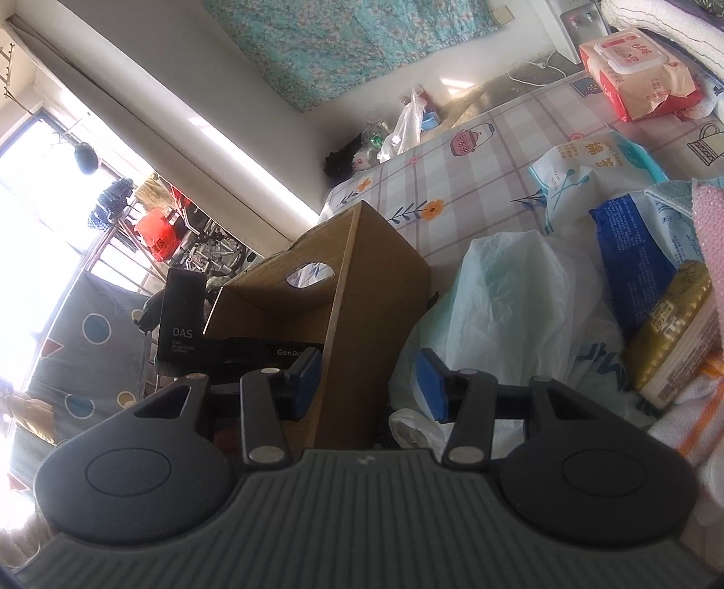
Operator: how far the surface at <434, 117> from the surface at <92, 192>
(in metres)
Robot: Around 2.63 meters, point to point.
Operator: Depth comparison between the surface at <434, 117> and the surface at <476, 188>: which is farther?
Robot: I think the surface at <434, 117>.
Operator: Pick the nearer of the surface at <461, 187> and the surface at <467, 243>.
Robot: I'd say the surface at <467, 243>.
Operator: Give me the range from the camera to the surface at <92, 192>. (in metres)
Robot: 2.02 meters, roughly.
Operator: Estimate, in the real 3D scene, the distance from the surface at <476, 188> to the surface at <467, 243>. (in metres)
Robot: Somewhere around 0.09 meters.
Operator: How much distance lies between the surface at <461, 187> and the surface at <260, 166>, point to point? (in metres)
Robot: roughly 1.33 meters
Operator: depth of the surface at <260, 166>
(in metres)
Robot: Estimated at 1.52 meters.
